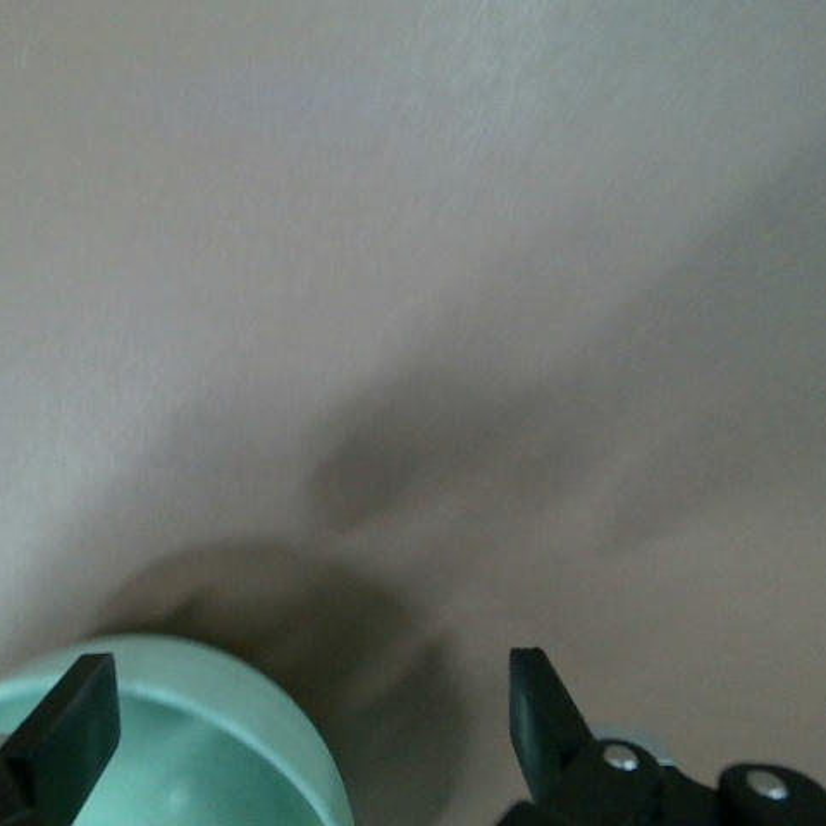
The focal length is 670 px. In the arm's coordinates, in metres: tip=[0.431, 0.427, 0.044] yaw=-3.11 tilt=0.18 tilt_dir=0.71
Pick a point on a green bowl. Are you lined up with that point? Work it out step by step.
Green bowl: at (221, 749)
Spot straight below the gripper: (346, 569)
Error right in the image ~ -0.039 m
Error up in the image ~ -0.058 m
Image right, in the arm's axes = (cos(yaw), sin(yaw)) = (cos(-3.11), sin(-3.11)) = (-1.000, -0.032)
Image up, in the arm's axes = (-sin(yaw), cos(yaw)) = (0.032, -1.000)
Move = error right * image right + error up * image up = -0.039 * (-1.000, -0.032) + (-0.058) * (0.032, -1.000) = (0.037, 0.059) m
Target = tip + move = (0.431, 0.427) + (0.037, 0.059) = (0.468, 0.486) m
Length of the move = sqrt(0.037**2 + 0.059**2) = 0.070 m
Lined up (within 0.02 m)? 0.070 >= 0.02, so no
